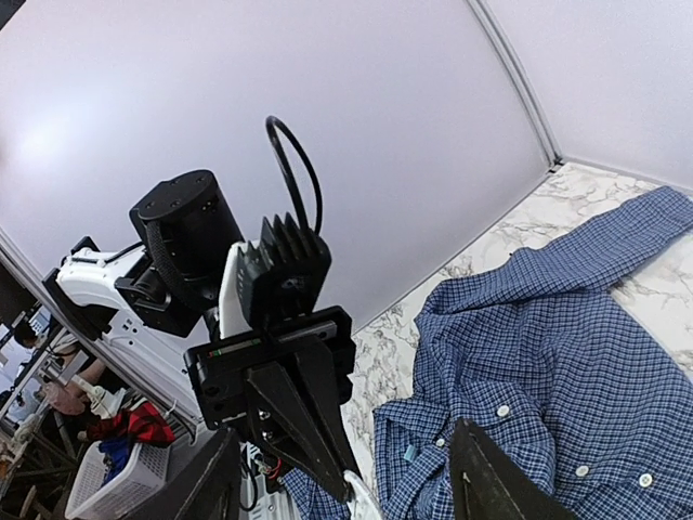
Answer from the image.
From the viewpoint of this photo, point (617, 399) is 29 centimeters away.
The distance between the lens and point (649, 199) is 43 centimeters.
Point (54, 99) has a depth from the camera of 49 centimeters.
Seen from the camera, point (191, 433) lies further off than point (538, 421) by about 44 centimeters.
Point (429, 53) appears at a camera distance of 62 centimeters.
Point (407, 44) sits 60 centimeters from the camera.
